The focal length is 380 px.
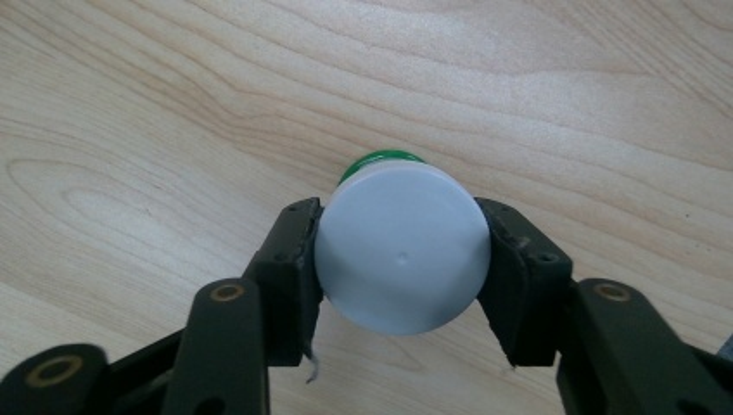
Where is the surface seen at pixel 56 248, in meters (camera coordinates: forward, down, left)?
(0.143, 0.016, 0.119)

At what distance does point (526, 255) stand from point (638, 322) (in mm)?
20

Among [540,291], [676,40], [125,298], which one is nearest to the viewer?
[540,291]

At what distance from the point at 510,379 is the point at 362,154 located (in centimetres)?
11.0

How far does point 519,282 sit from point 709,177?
0.372 feet

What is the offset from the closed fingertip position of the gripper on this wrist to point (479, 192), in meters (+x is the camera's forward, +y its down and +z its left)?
(0.023, -0.012, -0.032)

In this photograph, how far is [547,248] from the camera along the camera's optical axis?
75mm

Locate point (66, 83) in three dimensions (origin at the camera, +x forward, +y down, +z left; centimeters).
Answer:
(12.9, -4.3, 10.4)

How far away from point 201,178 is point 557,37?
0.13 meters

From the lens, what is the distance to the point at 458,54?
125 mm

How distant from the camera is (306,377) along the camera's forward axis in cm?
15.4

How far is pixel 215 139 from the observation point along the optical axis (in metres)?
0.13

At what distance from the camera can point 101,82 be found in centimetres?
12.9

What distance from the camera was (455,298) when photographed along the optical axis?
0.280 feet

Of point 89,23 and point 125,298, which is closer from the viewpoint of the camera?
point 89,23

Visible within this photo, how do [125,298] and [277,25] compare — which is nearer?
[277,25]

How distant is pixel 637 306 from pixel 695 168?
0.10 meters

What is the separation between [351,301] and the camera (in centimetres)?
8.6

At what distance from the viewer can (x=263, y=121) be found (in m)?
0.13

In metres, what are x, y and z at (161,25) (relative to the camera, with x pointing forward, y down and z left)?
(0.124, -0.061, 0.068)

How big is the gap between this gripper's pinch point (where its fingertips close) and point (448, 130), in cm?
4.3

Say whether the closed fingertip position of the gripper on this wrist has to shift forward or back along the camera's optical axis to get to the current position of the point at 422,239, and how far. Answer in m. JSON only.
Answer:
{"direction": "back", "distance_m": 0.030}

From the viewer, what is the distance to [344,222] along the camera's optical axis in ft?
0.27

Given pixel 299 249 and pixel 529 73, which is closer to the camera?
pixel 299 249

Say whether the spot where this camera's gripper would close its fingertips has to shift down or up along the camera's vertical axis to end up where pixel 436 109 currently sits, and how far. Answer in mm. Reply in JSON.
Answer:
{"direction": "up", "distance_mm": 40}

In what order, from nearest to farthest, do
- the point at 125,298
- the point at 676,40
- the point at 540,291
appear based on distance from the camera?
1. the point at 540,291
2. the point at 676,40
3. the point at 125,298

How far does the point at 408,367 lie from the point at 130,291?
115mm
